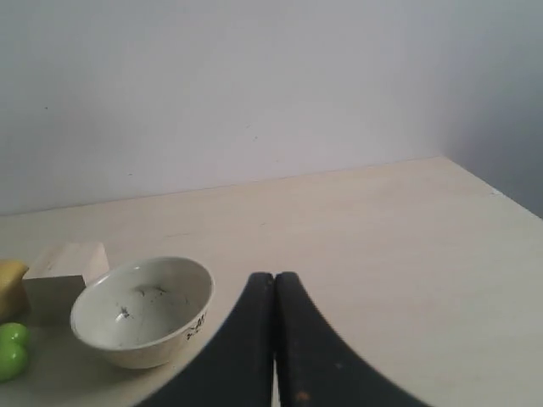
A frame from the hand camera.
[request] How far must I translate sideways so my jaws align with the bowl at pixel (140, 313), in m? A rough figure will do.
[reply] left: 0.13
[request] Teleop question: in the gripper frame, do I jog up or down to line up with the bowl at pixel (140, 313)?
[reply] down
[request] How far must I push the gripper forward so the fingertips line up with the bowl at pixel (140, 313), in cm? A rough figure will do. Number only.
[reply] 25
